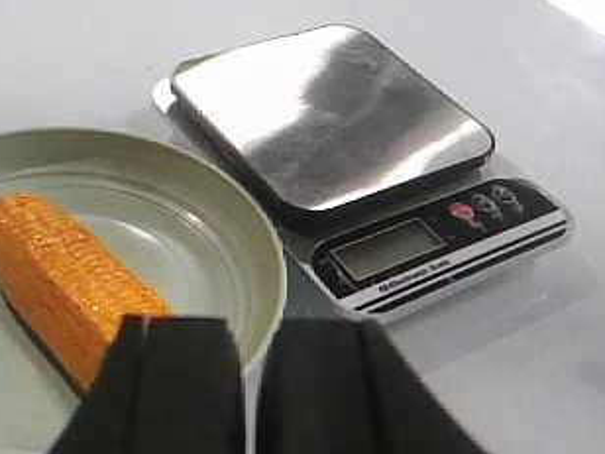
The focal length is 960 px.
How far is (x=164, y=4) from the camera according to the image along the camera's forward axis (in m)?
0.65

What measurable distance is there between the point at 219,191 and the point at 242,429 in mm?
380

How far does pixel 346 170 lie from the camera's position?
18.75 inches

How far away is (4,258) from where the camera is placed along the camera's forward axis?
40.0 cm

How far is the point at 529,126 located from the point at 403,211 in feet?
0.51

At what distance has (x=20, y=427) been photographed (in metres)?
0.38

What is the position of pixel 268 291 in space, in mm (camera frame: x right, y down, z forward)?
(-15, 29, 428)

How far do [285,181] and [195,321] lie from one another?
354 millimetres

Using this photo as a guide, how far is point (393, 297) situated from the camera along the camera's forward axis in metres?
0.44

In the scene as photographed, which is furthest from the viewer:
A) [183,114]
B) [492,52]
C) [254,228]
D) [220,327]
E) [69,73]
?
[492,52]

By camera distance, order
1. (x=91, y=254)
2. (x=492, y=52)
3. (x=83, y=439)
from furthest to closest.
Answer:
(x=492, y=52), (x=91, y=254), (x=83, y=439)

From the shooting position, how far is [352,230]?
18.26 inches

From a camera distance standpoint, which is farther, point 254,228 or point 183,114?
point 183,114

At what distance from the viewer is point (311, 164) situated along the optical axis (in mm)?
476

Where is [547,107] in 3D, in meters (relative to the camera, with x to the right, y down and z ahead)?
(0.154, -0.076, 0.614)

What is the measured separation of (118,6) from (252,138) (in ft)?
0.71

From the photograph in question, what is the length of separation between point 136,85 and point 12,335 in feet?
0.70

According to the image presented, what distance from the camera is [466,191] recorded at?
1.638ft

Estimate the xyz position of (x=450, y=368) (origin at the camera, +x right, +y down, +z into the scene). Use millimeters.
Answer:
(66, 63, 442)

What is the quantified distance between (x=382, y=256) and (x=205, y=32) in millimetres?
251

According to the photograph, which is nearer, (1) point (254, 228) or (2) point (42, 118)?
(1) point (254, 228)

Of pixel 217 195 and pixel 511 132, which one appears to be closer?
pixel 217 195

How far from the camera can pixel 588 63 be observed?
66.3 centimetres
